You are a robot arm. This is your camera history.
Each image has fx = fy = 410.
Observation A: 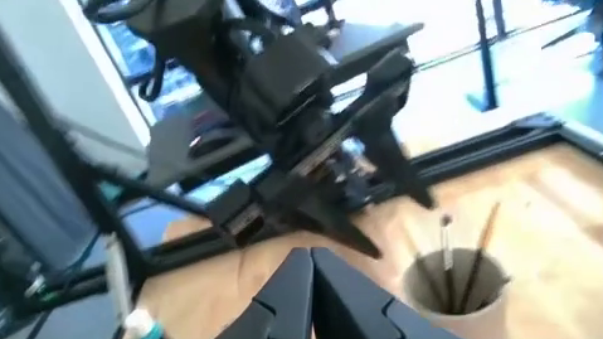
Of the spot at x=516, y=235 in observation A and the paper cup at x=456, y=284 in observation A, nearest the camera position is the paper cup at x=456, y=284 in observation A.
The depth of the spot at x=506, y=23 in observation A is three hundred thirty-six centimetres.
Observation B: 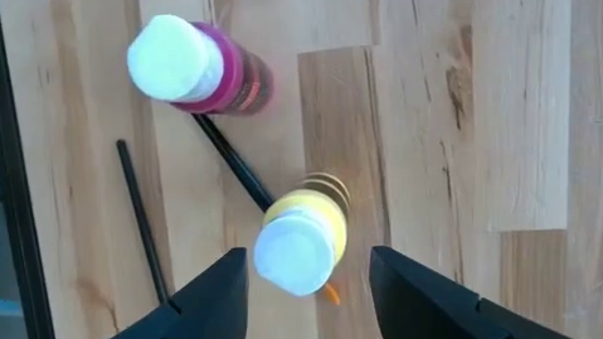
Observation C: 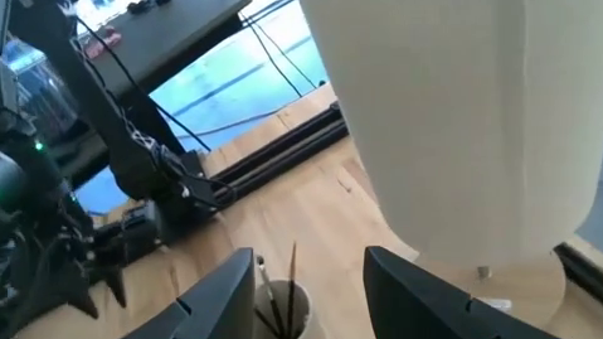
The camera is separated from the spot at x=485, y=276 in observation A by thirty-five centimetres.
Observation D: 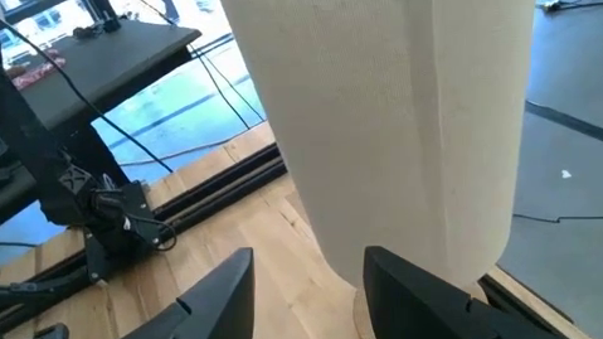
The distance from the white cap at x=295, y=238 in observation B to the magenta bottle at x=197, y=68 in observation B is six centimetres.
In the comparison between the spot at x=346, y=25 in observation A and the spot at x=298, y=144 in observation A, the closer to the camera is the spot at x=298, y=144 in observation A.
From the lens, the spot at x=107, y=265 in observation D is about sixty-three centimetres away.
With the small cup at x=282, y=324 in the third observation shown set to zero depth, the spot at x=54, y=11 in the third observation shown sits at eight centimetres.
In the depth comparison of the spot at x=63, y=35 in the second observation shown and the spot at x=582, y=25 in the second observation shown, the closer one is the spot at x=582, y=25 in the second observation shown.
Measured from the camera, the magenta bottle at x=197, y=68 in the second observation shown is thirteen centimetres away.
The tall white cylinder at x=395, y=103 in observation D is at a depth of nineteen centimetres.
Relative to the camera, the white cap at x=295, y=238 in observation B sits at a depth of thirteen centimetres.
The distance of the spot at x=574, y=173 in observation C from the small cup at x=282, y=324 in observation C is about thirty centimetres.
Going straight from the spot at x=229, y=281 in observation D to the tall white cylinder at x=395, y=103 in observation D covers thirteen centimetres.
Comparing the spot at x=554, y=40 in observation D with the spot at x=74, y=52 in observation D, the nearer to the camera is the spot at x=74, y=52 in observation D.
